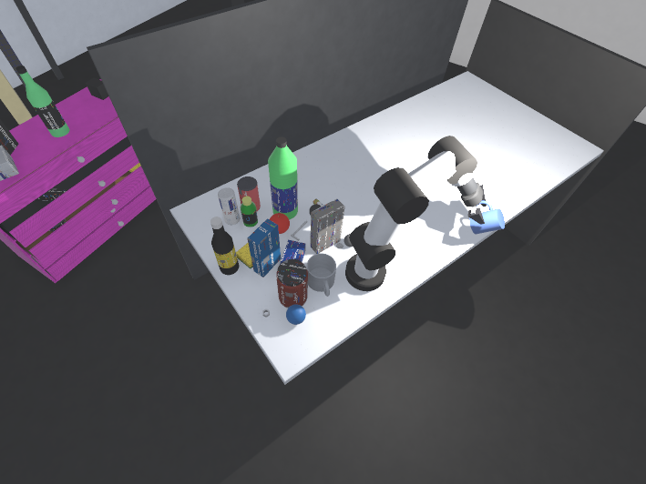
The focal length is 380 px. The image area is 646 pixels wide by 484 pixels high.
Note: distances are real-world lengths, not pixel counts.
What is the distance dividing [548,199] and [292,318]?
1.527 m

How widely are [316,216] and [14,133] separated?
1.512 m

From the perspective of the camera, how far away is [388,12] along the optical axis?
4.955 feet

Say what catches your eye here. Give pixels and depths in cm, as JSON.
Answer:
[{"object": "can", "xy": [249, 190], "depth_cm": 122.9}, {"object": "box", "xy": [326, 226], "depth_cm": 114.5}, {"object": "jar", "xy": [292, 283], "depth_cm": 100.4}, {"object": "ball", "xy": [295, 314], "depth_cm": 105.4}]

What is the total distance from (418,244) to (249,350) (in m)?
0.928

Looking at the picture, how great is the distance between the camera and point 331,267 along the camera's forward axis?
3.851 feet

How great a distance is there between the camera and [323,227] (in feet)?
3.739

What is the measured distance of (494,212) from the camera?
3.902ft

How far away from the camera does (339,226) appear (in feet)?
3.918

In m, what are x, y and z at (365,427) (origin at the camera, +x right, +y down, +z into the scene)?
(0.174, 0.755, 1.566)

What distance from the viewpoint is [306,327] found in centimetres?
109.1

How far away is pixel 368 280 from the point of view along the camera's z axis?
1.149 metres

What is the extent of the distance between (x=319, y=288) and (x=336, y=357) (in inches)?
27.54

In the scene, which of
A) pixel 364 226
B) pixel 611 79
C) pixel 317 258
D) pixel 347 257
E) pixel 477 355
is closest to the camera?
pixel 364 226

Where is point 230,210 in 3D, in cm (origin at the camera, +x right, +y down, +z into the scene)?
(-29.8, -10.1, 123.0)

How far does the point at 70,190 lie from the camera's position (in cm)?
163.7

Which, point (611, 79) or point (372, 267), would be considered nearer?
point (372, 267)

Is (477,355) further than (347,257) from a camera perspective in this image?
Yes
